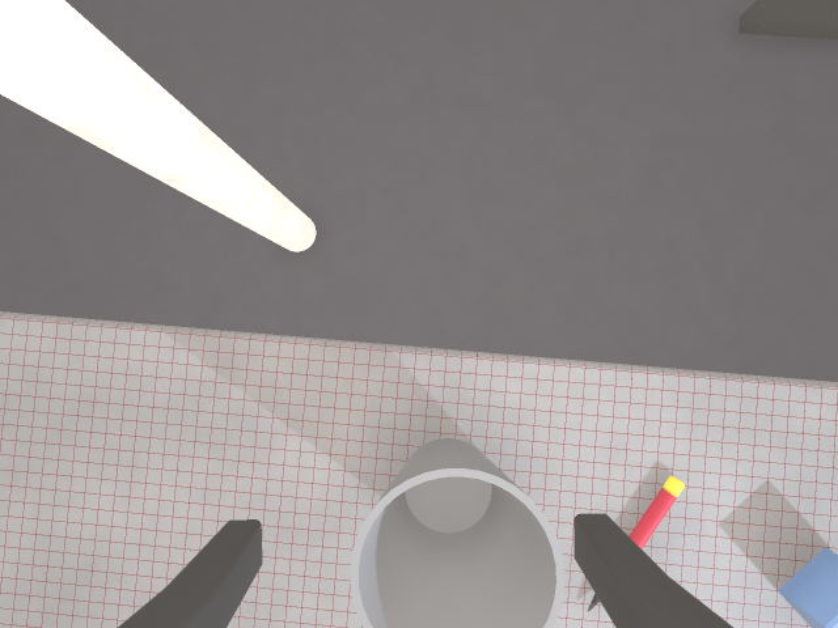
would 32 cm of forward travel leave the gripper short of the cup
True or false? False.
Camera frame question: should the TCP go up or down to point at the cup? Down.
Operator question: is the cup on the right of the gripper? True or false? True.
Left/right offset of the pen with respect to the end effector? Right by 12.5 cm.
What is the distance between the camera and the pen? 25.8 cm.
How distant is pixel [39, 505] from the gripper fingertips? 27.0 cm.
